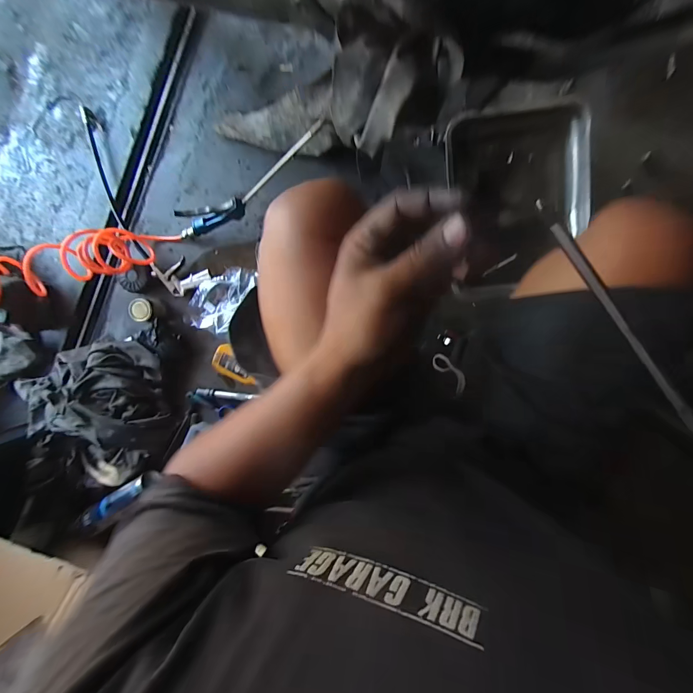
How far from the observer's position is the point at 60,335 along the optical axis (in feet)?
2.420

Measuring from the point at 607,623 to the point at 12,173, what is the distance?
3.976ft

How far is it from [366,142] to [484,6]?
0.482 feet

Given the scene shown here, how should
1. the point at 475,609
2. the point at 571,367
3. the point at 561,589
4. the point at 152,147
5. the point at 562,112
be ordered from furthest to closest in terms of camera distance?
the point at 152,147
the point at 562,112
the point at 571,367
the point at 561,589
the point at 475,609

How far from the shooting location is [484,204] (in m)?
0.646

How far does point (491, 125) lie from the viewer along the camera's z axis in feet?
1.986

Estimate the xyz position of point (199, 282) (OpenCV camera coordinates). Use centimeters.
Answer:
(-31.8, -13.7, 68.3)

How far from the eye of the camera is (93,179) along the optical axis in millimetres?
705

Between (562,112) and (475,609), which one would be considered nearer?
(475,609)

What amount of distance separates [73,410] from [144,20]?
82.3 cm

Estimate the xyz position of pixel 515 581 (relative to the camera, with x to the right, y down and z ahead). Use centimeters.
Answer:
(12.1, 16.8, 22.6)

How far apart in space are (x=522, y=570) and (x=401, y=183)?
0.635 metres

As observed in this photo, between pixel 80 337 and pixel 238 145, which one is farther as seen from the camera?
pixel 80 337

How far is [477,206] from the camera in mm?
644

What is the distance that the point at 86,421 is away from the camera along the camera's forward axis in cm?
65.5

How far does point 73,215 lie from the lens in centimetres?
72.3

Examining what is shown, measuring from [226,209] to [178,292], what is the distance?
0.240m

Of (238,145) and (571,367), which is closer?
(571,367)

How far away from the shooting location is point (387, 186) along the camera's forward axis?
2.100 feet

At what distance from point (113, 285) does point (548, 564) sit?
88.1cm

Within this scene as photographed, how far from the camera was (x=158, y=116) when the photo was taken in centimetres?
67.9

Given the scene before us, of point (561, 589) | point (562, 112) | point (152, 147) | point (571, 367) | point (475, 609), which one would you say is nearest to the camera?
point (475, 609)

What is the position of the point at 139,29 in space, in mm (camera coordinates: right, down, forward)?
(-433, -663, 662)
